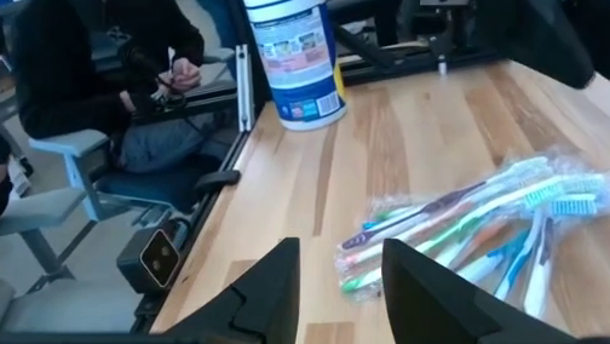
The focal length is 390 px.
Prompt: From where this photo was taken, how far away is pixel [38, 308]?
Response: Roughly 68 cm

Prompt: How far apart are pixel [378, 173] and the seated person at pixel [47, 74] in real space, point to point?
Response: Roughly 103 cm

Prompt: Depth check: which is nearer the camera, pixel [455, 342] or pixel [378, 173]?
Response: Pixel [455, 342]

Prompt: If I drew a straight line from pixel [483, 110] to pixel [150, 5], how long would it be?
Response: Roughly 111 cm

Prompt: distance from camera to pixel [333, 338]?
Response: Roughly 29 cm

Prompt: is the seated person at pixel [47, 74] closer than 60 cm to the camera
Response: No

